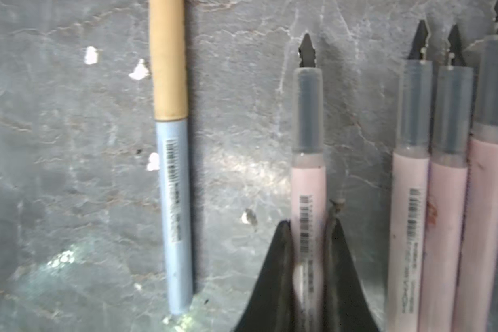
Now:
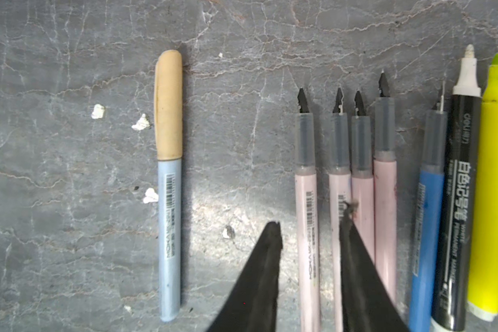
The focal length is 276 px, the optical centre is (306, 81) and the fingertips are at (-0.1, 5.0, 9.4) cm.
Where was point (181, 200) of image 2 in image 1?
[189, 171]
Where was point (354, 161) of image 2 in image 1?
[438, 137]
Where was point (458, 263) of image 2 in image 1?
out of view
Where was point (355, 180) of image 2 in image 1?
[438, 168]
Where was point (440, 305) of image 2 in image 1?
out of view
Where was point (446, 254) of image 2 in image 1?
out of view
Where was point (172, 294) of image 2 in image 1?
[181, 285]
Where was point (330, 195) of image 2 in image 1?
[392, 185]
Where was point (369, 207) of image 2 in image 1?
[457, 211]
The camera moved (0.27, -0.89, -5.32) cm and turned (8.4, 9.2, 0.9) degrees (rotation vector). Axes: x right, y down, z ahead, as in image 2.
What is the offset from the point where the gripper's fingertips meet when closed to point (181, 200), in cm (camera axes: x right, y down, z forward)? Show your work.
In image 1: (189, 171)
Lens distortion: small
Without the rotation = (189, 171) rotated by (-8.4, -9.2, -0.9) degrees = (124, 232)
Shift in x = 124 - 181 = -57 px
Pixels from centre = 124 - 306 = -182 px
Depth = (focal length * move right - pixels from centre * move ahead) / shift = (276 * 0.27 - (-182) * (-5.32)) / (-57) = (74.52 - 968.24) / (-57) = -893.72 / (-57) = 15.7 cm
Right of the camera: about -7.2 cm
Down from the camera: about 6.4 cm
From the fingertips = (right, down, depth) - fingertips = (-7.2, 6.4, 15.7) - (-0.1, 5.0, 9.4) = (-7.1, 1.4, 6.3) cm
Would closing now pinch that exact spot? no
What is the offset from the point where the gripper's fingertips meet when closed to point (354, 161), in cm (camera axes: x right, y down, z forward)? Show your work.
In image 1: (438, 137)
Lens distortion: small
Without the rotation = (438, 137) rotated by (-8.4, -9.2, -0.9) degrees = (392, 174)
Shift in x = 392 - 354 = 38 px
Pixels from centre = 392 - 306 = 86 px
Depth = (focal length * move right - pixels from centre * move ahead) / shift = (276 * 0.27 - 86 * (-5.32)) / 38 = (74.52 - (-457.52)) / 38 = 532.04 / 38 = 14.0 cm
Right of the camera: about 2.4 cm
Down from the camera: about 3.8 cm
From the fingertips = (right, down, depth) - fingertips = (2.4, 3.8, 14.0) - (-0.1, 5.0, 9.4) = (2.5, -1.2, 4.6) cm
Would closing now pinch that exact spot? no
